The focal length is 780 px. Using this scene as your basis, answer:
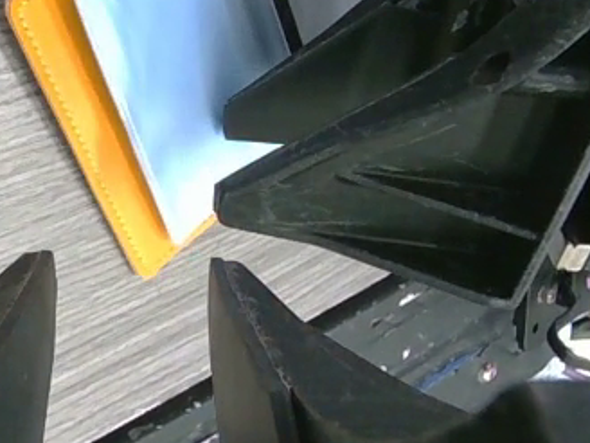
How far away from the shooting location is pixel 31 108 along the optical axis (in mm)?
207

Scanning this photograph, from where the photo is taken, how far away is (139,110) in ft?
0.75

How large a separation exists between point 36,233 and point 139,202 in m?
0.04

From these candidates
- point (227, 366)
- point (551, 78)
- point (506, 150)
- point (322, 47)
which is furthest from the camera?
point (322, 47)

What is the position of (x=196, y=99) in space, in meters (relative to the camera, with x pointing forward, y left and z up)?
(0.244, 0.031, 0.038)

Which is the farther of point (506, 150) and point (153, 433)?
point (153, 433)

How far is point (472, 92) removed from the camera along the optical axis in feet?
0.60

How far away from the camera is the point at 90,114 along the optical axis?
0.715 ft

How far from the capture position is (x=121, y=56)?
0.22m

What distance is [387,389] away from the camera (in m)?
0.09

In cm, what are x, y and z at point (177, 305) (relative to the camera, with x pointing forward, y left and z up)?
(26.9, 4.1, -2.9)

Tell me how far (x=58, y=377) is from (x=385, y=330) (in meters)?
0.17

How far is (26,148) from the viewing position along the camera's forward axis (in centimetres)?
20.9

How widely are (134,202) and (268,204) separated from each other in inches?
1.99

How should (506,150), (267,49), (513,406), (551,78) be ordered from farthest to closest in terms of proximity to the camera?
(267,49) → (506,150) → (551,78) → (513,406)

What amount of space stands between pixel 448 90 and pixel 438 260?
5.1 cm

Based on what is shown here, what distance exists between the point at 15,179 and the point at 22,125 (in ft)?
0.05

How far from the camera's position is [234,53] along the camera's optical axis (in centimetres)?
25.1

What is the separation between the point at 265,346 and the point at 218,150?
165mm

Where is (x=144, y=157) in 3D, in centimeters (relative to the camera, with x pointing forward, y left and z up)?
(23.2, 4.6, 1.9)

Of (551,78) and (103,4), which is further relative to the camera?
(103,4)

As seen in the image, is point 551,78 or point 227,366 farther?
point 551,78

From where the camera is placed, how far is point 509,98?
7.51 inches
